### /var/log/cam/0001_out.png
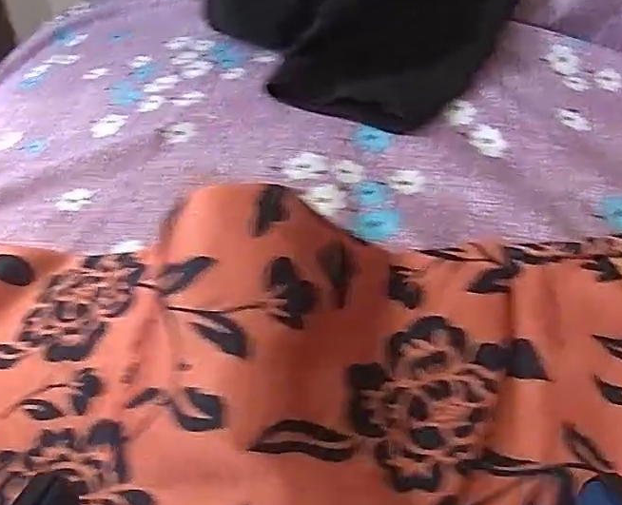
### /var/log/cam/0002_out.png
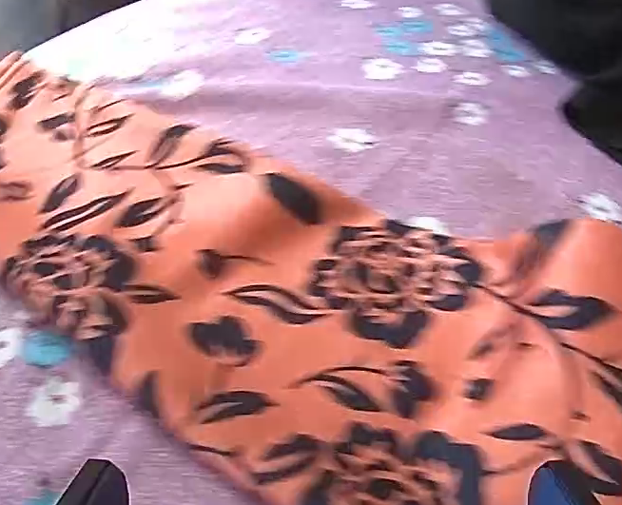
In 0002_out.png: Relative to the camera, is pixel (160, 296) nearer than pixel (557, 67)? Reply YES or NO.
YES.

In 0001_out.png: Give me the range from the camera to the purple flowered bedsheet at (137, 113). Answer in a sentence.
Its depth is about 41.2 cm.

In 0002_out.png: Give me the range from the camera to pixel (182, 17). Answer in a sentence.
Its depth is about 42.1 cm.

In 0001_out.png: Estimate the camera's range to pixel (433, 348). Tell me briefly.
21.6 cm.

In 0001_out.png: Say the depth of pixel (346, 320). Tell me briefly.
About 21.5 cm.

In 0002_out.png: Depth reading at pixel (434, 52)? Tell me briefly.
Roughly 40.2 cm.

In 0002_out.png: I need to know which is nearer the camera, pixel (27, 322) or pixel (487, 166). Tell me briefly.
Should be pixel (27, 322).

